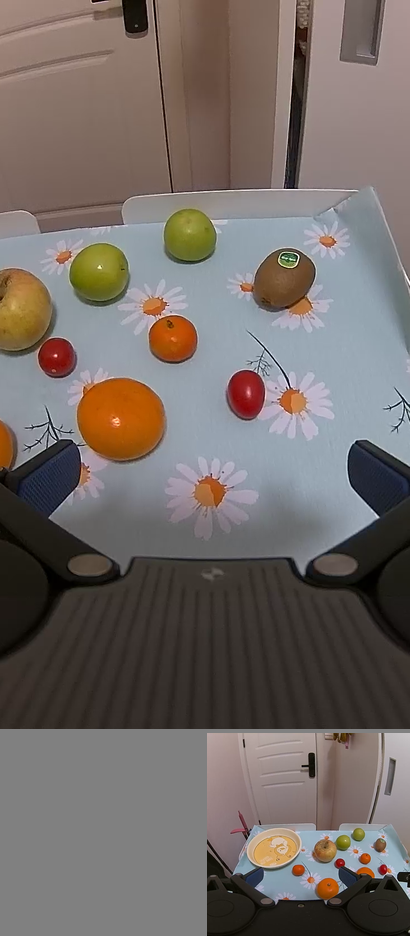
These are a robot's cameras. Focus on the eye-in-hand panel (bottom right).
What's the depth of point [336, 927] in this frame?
Estimated at 0.040 m.
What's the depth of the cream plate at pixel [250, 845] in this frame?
Estimated at 0.404 m.
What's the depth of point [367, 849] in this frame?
Estimated at 0.429 m.
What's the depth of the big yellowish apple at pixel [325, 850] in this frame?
Estimated at 0.349 m.
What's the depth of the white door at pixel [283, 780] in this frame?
Estimated at 1.167 m.
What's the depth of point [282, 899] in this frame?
Estimated at 0.278 m.
